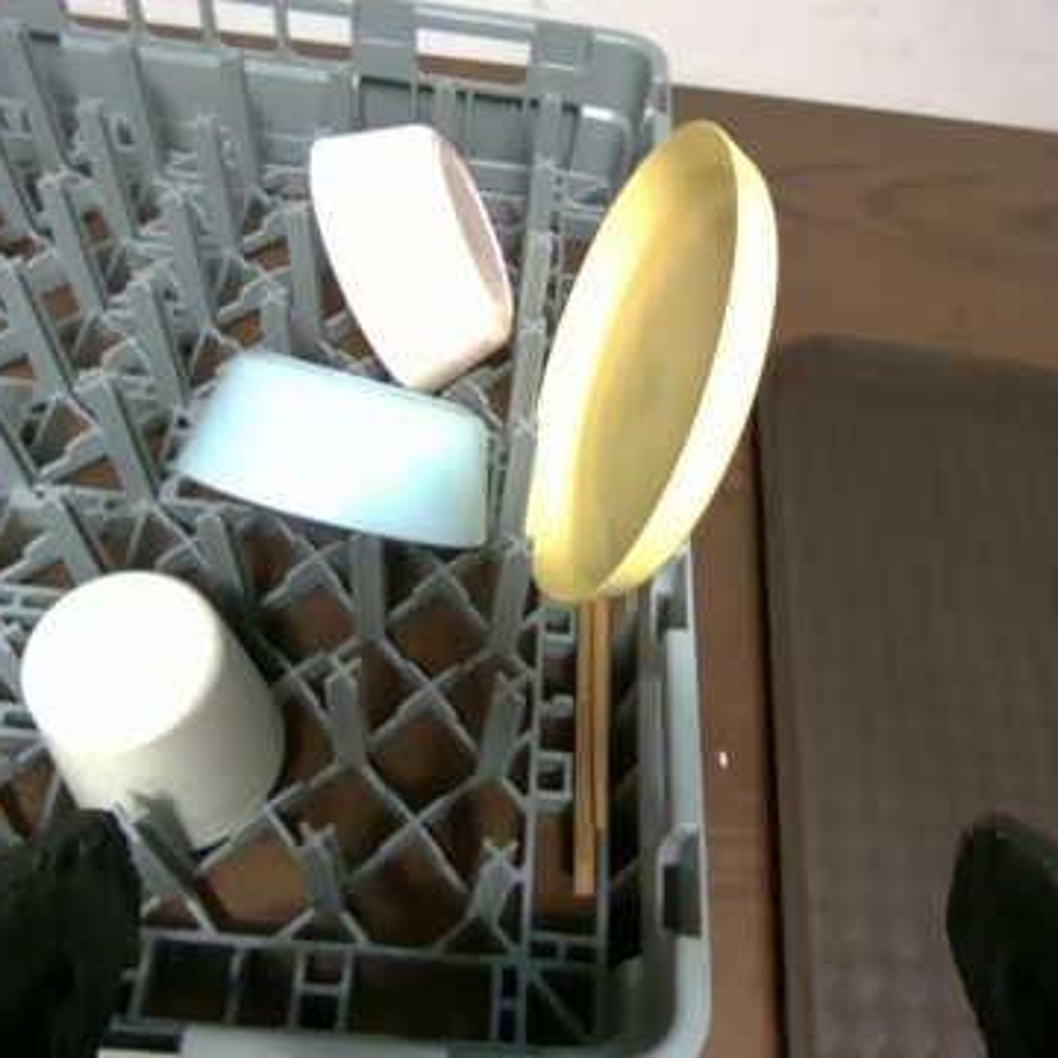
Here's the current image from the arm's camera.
<question>To fix the centring error on the white cup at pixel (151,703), should the camera be rotated right or left?</question>
<answer>left</answer>
<question>If the white cup were shoved to the right across the picture, would it head toward the edge or the middle?</question>
<answer>the middle</answer>
